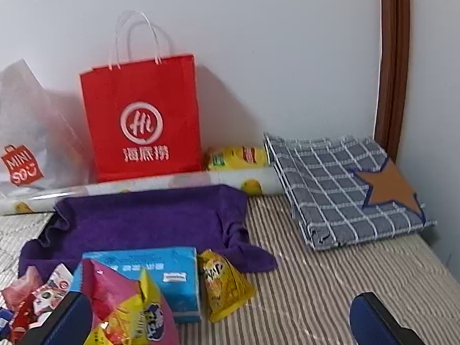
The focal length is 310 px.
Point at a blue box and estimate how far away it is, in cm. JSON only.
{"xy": [172, 268], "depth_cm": 35.3}
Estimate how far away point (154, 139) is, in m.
0.598
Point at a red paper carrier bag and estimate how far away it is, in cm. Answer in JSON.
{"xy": [141, 110], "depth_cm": 56.4}
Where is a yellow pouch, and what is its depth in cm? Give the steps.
Pixel: (228, 289)
Edge pixels: (199, 255), (235, 310)
Size in pixels = sqrt((235 - 199)^2 + (310 - 255)^2) = 66 px
Physical size ≈ 8.2 cm
Depth = focal length * physical size / size in pixels = 310 * 8.2 / 66 = 38.5 cm
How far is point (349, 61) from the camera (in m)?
0.634
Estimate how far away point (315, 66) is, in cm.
64.1
